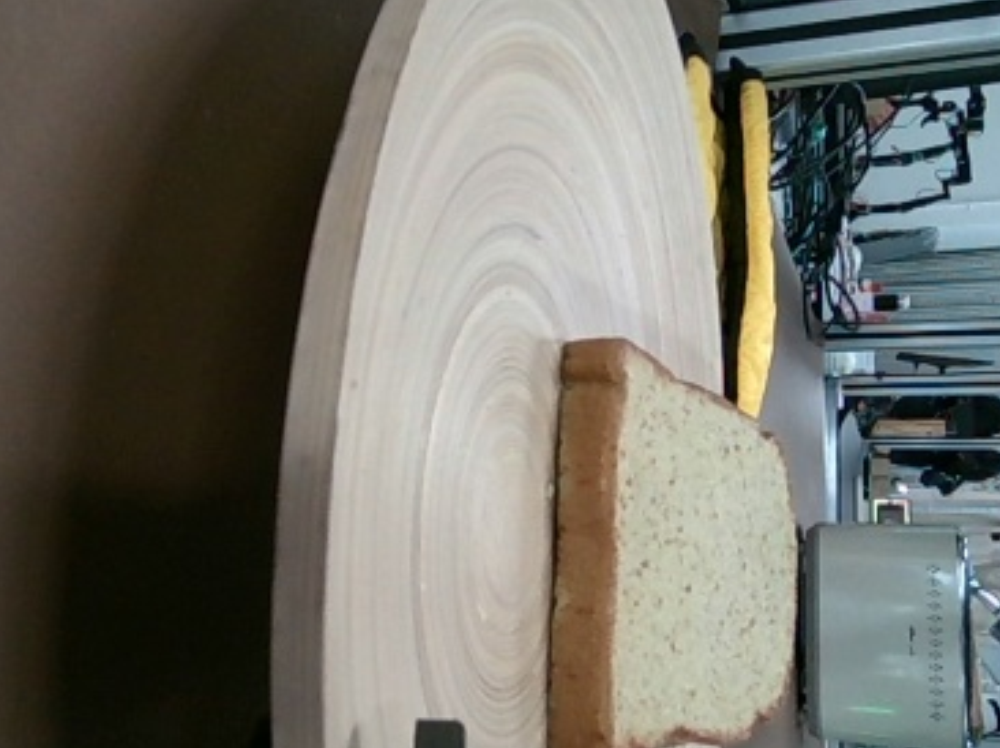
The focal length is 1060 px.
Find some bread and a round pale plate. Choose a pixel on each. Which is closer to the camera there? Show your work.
Bread: pixel (673, 640), depth ~ 30.3 cm
Round pale plate: pixel (515, 203), depth ~ 25.0 cm
Depths: 25.0 < 30.3
Answer: round pale plate
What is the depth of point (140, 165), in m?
0.16
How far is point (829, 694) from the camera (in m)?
1.17
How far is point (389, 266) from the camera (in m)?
0.17
